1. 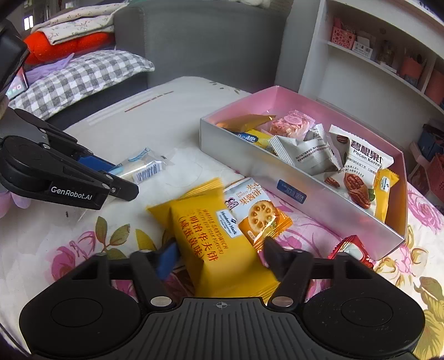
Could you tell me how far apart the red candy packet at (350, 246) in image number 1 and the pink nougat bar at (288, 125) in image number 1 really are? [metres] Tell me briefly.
Best guess: 0.19 meters.
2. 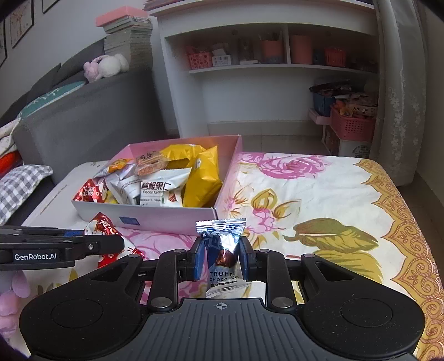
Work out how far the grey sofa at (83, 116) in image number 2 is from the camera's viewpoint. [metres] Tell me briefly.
About 0.59 meters from the camera.
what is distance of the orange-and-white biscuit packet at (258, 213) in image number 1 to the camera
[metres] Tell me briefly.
Approximately 0.19 meters.
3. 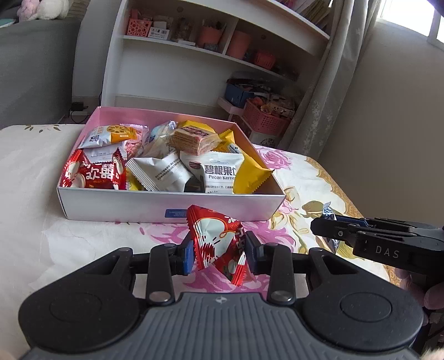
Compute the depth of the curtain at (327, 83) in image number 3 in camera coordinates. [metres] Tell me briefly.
It's roughly 0.71 meters from the lens.
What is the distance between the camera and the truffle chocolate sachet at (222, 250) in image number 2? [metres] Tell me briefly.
It's 0.12 meters away.
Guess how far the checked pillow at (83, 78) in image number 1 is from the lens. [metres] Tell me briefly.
Around 0.30 meters.
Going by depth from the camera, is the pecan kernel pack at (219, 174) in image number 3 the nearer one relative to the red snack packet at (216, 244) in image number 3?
no
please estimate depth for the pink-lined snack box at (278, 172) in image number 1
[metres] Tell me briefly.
It's 0.19 meters away.
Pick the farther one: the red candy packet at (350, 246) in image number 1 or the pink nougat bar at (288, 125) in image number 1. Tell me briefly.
That would be the pink nougat bar.
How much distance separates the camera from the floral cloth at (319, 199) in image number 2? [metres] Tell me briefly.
I'd say 0.27 meters.
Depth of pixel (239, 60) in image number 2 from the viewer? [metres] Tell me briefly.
Roughly 0.89 meters.
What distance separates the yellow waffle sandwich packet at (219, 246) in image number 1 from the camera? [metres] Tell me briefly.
I'd estimate 0.12 meters.
